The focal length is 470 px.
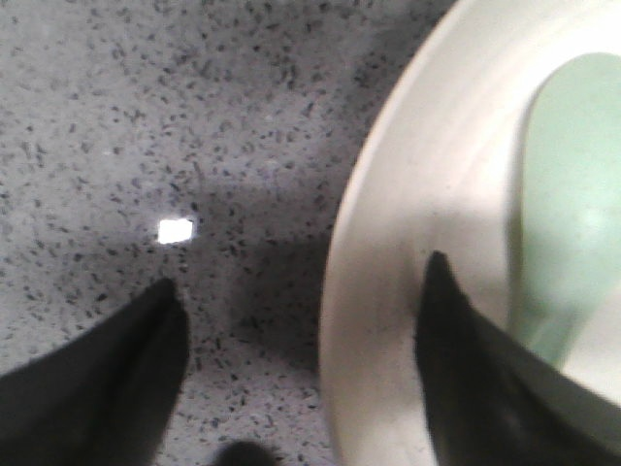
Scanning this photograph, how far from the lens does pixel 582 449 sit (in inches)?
2.48

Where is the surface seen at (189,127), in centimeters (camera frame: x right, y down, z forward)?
(-3.4, -2.3, 13.3)

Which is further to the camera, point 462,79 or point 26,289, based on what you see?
point 26,289

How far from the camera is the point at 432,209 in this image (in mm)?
129

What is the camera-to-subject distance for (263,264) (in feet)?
0.450

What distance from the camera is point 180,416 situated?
0.467 ft

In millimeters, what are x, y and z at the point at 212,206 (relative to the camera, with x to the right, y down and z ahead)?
(-28, -1, 135)

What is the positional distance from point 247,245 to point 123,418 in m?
0.061

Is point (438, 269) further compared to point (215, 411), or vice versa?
point (215, 411)

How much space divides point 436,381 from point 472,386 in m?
0.016

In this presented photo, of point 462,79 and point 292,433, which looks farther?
point 292,433

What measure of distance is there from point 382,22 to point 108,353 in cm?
10.4

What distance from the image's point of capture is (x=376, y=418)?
13.0 centimetres

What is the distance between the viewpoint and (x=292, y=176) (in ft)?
0.440

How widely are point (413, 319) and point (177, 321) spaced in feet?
0.211

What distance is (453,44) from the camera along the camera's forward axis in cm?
10.4

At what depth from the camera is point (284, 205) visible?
0.443 ft

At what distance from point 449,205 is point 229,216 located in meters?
0.062

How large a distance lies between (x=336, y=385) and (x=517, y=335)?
0.180 ft

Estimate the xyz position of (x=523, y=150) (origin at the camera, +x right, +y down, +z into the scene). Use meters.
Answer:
(0.057, -0.016, 0.128)

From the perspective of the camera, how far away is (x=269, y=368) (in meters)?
0.141
